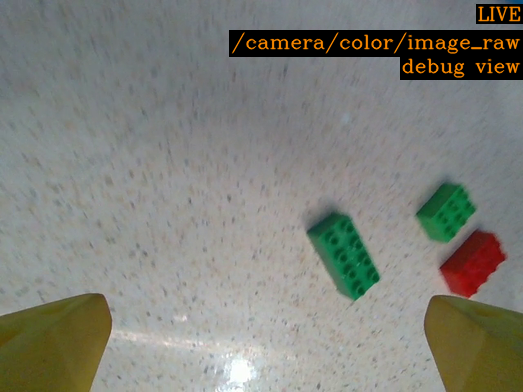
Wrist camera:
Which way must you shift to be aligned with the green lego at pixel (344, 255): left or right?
right
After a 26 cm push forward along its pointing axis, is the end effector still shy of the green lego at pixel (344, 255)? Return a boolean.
false
